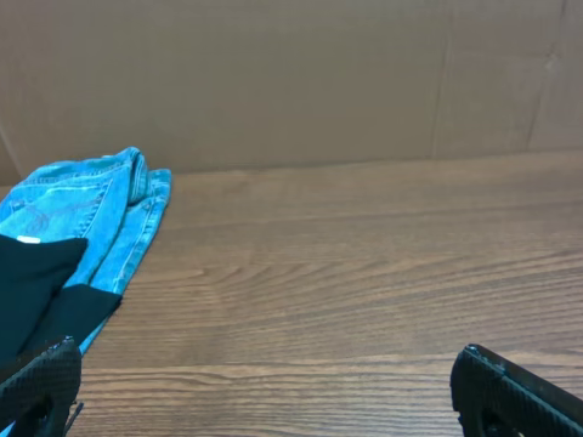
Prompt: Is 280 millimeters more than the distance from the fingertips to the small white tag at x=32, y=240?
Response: No

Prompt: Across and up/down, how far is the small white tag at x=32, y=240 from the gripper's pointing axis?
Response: 260 millimeters left; 138 millimeters down

